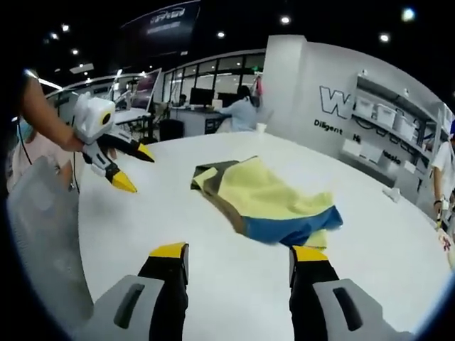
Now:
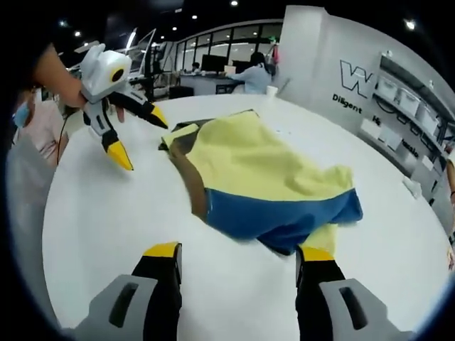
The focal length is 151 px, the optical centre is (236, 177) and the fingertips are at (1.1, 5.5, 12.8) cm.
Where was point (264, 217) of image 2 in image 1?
[281, 229]
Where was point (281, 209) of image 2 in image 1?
[289, 224]
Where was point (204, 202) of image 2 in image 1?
[243, 225]
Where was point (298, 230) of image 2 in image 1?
[302, 234]
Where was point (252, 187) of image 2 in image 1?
[269, 213]
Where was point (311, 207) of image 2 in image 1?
[307, 220]
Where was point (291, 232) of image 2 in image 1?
[298, 235]
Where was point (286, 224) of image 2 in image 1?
[294, 231]
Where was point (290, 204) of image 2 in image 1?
[294, 220]
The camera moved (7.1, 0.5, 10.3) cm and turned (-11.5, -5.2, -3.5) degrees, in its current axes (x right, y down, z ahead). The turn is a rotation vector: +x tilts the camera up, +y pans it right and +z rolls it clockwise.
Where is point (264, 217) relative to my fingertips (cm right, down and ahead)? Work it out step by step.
Same point in image 1: (281, 229)
Lens distortion: too large to triangulate
Depth ≈ 16.1 cm
Right of the camera ≈ 3.1 cm
Down from the camera ≈ 4.4 cm
Offset = (right, down, depth) − fingertips = (3.1, 4.4, 16.1) − (1.1, 5.5, 12.8) = (2.0, -1.1, 3.3) cm
Would closing now pinch that exact spot? no
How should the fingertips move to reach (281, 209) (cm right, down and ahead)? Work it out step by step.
Same point in image 1: (289, 224)
Lens distortion: too large to triangulate
Depth ≈ 17.0 cm
Right of the camera ≈ 5.3 cm
Down from the camera ≈ 3.8 cm
Offset = (right, down, depth) − fingertips = (5.3, 3.8, 17.0) − (1.1, 5.5, 12.8) = (4.2, -1.7, 4.2) cm
Would closing now pinch that exact spot? no
